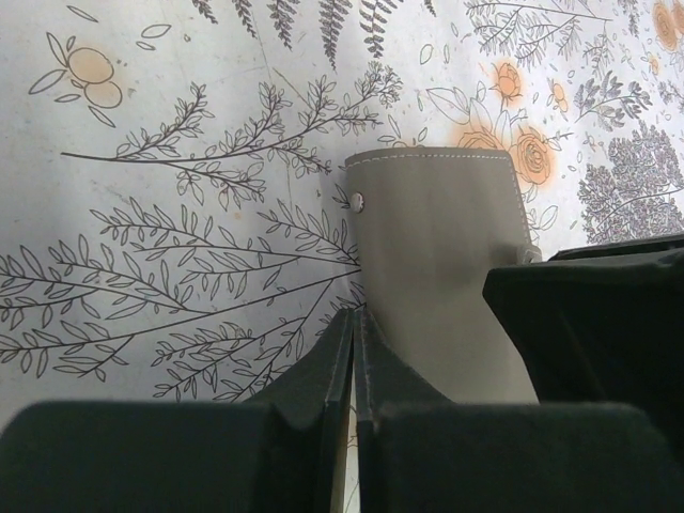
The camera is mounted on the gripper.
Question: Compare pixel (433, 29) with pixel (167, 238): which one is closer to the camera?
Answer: pixel (167, 238)

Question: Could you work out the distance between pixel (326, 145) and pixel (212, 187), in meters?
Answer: 0.044

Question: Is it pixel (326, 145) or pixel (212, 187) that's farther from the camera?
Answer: pixel (326, 145)

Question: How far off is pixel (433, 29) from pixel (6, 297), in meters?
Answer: 0.183

